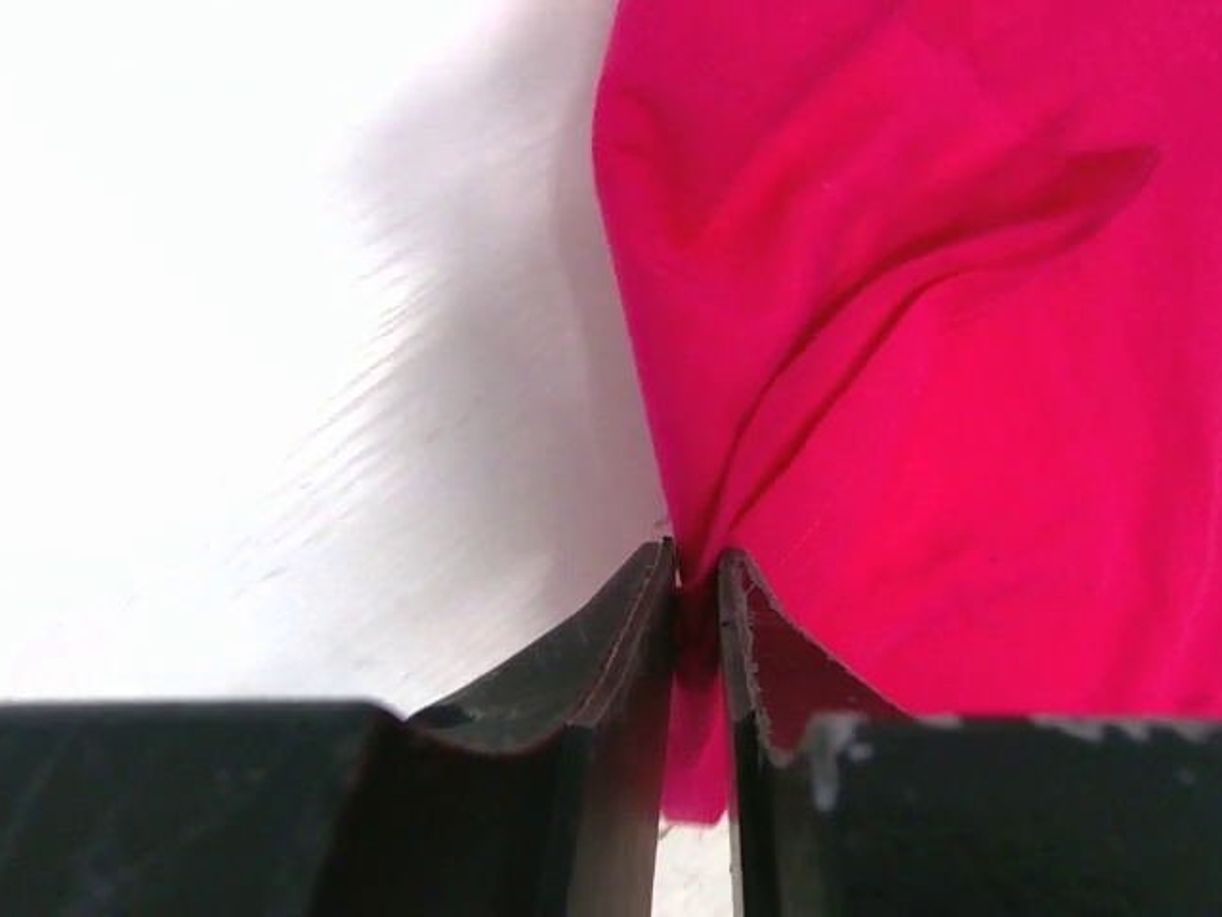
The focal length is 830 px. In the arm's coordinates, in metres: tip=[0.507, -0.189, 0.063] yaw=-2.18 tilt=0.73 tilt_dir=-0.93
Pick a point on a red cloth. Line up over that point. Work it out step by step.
Red cloth: pixel (1081, 262)
Going straight down, the gripper lands at: (649, 501)
Offset right in the image ≈ 0.113 m
Offset up in the image ≈ 0.057 m
Image right, in the arm's axes = (cos(yaw), sin(yaw)) = (cos(-2.18), sin(-2.18)) = (-0.572, -0.820)
Image up, in the arm's axes = (-sin(yaw), cos(yaw)) = (0.820, -0.572)
Move = offset right · image right + offset up · image up = 0.113 · (-0.572, -0.820) + 0.057 · (0.820, -0.572) = (-0.018, -0.125) m
Target = tip + move = (0.507, -0.189) + (-0.018, -0.125) = (0.489, -0.314) m
Distance to move = √((-0.018)² + (-0.125)²) = 0.126 m
Lined up already (within 0.02 m)? 0.126 ≥ 0.02, so no
